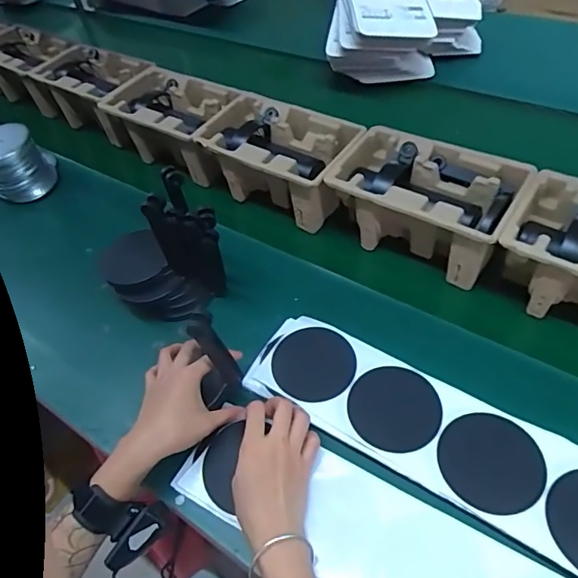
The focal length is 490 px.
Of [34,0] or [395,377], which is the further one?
[34,0]

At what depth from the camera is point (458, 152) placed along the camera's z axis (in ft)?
2.094

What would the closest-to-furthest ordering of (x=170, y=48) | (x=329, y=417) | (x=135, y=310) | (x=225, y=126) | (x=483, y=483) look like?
(x=483, y=483)
(x=329, y=417)
(x=135, y=310)
(x=225, y=126)
(x=170, y=48)

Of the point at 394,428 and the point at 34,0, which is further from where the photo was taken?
the point at 34,0

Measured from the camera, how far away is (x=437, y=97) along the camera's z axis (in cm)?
93.8

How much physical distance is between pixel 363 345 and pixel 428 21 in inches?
27.89

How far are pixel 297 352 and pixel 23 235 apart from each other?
0.528 meters

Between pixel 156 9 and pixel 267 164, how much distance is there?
0.886 metres

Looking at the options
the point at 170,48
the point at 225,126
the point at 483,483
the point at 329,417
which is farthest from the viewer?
the point at 170,48

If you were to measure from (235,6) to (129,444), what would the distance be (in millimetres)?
1229

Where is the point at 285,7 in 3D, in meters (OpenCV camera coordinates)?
(-0.010, -0.718, 1.239)

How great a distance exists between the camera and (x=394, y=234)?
690mm

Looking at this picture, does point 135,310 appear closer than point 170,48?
Yes

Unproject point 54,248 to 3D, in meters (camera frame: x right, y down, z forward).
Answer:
(-0.377, -0.065, 0.761)

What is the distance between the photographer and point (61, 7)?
4.580 feet

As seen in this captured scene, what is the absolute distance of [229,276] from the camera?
2.201 feet

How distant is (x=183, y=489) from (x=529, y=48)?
997 mm

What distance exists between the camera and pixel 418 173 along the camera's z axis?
0.646 meters

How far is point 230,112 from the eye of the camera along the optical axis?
754 millimetres

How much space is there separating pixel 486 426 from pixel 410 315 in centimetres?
15.6

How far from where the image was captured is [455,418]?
1.636 feet

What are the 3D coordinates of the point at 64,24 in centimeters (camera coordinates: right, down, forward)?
(-67.9, -79.9, 143.6)

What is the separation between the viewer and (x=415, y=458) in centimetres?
48.1
